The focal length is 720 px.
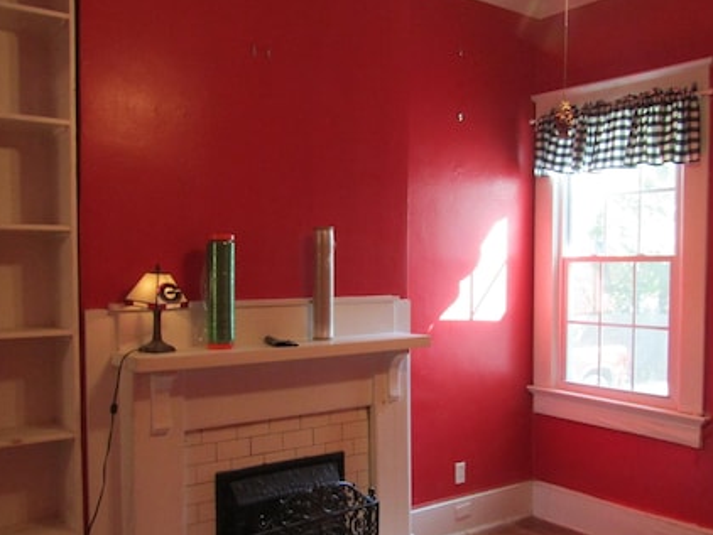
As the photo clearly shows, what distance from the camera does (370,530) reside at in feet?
9.40

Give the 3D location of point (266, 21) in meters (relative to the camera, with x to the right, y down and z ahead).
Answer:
(-0.35, -0.95, 2.85)

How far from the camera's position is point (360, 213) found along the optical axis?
122 inches

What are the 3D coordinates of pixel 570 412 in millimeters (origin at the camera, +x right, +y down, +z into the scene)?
(1171, 797, 3907)

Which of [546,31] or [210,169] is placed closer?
[210,169]

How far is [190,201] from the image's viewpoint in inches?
105

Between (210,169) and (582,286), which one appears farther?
(582,286)

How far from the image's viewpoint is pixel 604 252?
381 centimetres

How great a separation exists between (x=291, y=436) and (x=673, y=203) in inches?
84.7

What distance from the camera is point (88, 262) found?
2.45 metres

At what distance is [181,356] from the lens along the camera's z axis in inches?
93.8

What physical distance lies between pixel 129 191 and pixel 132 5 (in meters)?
0.63

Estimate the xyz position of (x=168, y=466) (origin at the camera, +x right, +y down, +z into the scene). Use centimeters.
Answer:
(-66, 70, 251)

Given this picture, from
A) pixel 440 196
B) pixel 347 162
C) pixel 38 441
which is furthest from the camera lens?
pixel 440 196

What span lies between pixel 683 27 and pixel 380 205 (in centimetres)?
171

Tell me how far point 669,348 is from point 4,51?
3.10 m

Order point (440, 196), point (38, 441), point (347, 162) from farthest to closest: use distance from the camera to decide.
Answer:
1. point (440, 196)
2. point (347, 162)
3. point (38, 441)

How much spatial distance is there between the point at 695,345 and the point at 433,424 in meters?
1.32

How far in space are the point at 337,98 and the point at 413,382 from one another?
145 centimetres

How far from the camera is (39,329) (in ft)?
7.78

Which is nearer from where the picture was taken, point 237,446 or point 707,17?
point 237,446

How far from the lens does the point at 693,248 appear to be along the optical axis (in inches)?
133

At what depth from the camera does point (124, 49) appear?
8.32 feet
